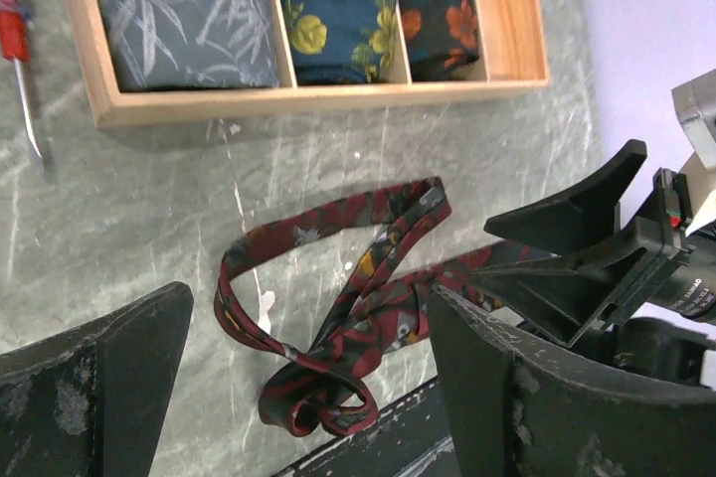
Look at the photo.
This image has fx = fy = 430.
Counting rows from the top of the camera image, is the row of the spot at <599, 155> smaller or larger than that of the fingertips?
Smaller

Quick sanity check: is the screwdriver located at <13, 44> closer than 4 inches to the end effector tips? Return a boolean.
False

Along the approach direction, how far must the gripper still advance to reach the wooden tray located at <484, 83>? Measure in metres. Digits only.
0.280

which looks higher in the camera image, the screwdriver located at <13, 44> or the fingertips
The screwdriver located at <13, 44>

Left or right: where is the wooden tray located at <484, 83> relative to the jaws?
right

